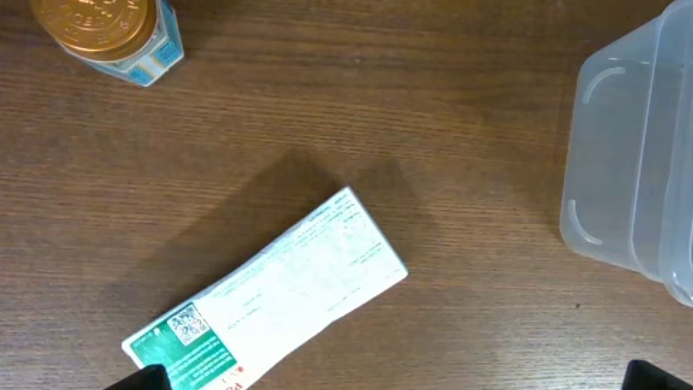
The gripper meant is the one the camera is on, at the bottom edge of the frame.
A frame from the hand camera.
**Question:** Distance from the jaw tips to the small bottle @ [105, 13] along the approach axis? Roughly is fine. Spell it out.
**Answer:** eleven centimetres

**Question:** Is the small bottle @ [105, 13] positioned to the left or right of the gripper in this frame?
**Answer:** left

